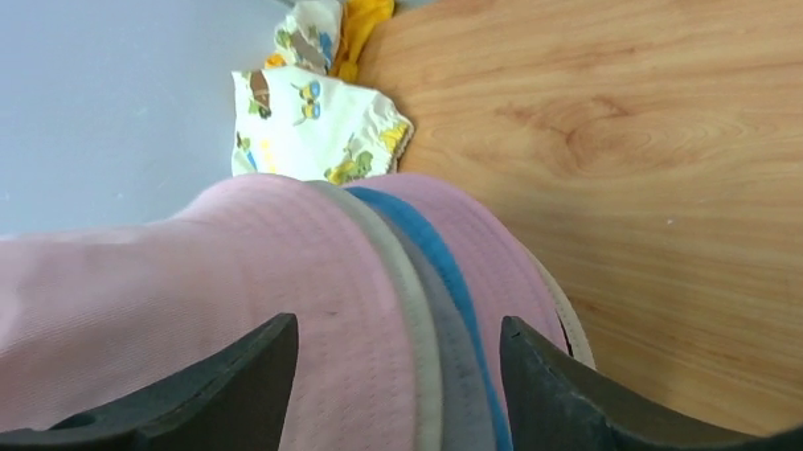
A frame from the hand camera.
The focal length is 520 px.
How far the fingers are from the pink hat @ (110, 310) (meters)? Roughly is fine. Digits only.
0.08

